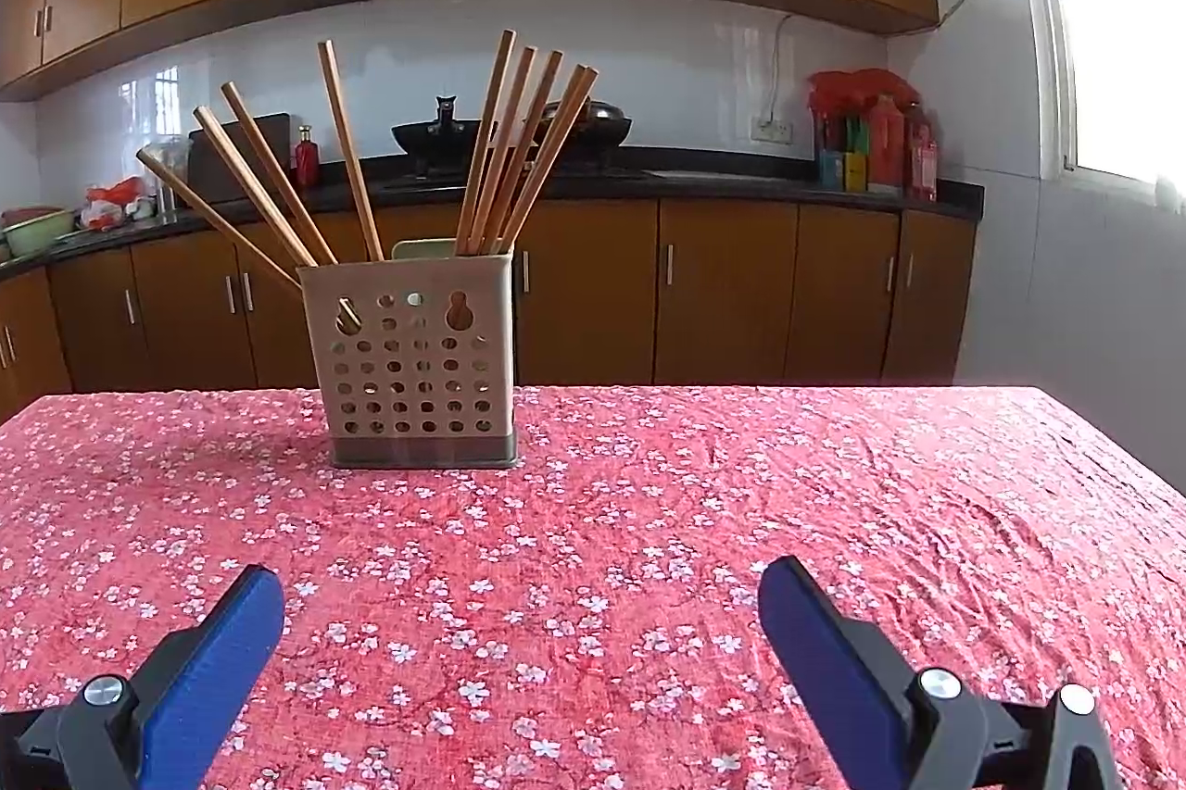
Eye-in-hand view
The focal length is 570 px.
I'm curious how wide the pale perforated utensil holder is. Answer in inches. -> 5.1
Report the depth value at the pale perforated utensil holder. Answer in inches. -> 13.7
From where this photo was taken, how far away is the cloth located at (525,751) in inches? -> 7.4
